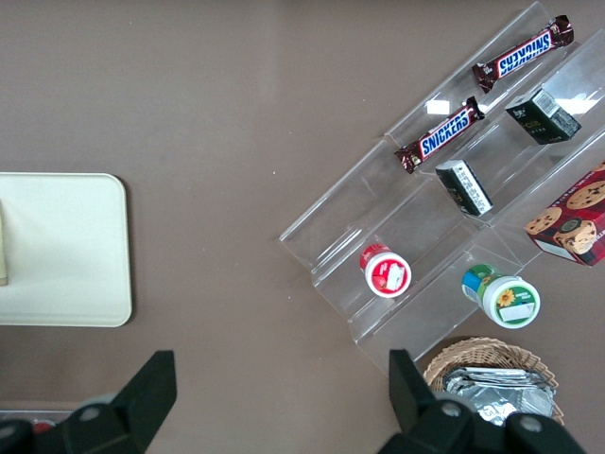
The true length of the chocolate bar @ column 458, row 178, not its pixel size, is 8 centimeters.
